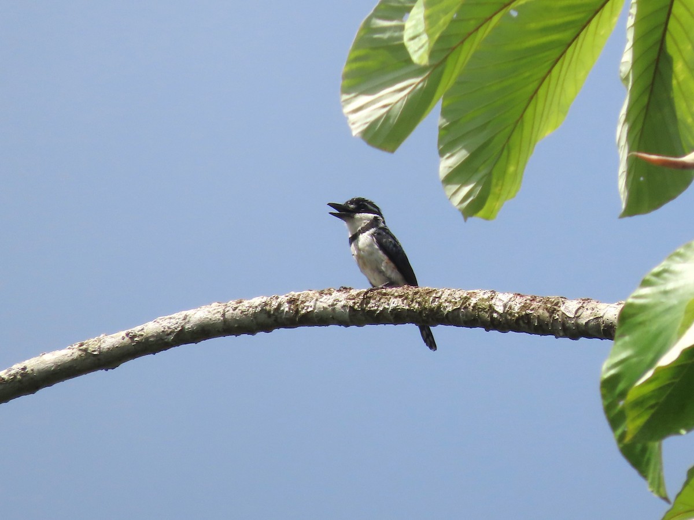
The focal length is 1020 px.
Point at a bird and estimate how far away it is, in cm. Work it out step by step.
Pixel: (377, 249)
Endpoints: (347, 201), (436, 346)
Apparent size = √((436 − 347)² + (346 − 201)²) = 170 px
Physical size ≈ 14.0 cm
Distance from the camera = focal length × physical size / apparent size = 1020 × 14.0 / 170 = 84.0 cm
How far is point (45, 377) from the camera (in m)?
0.500
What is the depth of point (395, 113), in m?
0.421
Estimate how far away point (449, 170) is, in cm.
42.9
